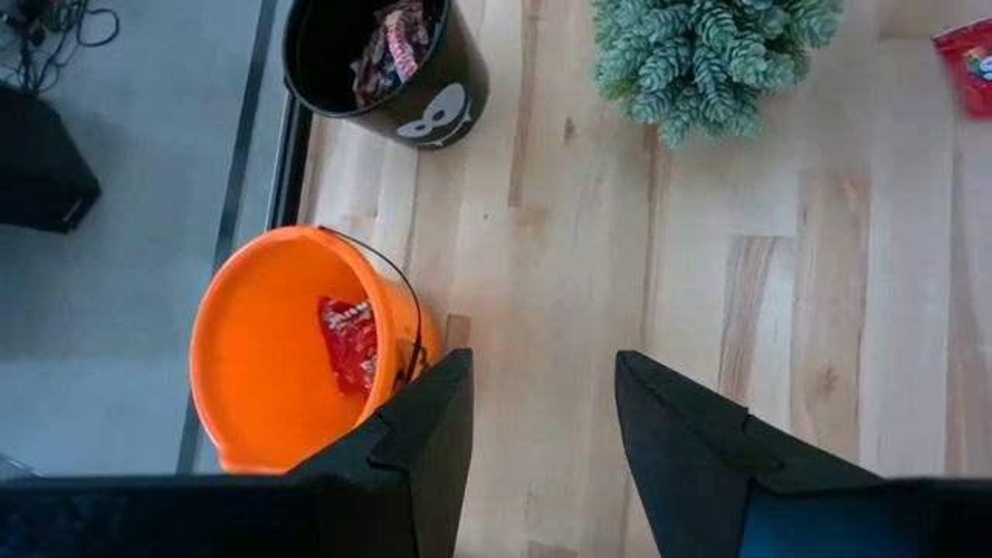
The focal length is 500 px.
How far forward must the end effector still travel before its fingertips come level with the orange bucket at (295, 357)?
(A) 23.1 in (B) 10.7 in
B
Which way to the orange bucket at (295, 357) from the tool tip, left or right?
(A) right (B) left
B
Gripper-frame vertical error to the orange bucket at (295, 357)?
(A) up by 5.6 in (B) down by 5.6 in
B
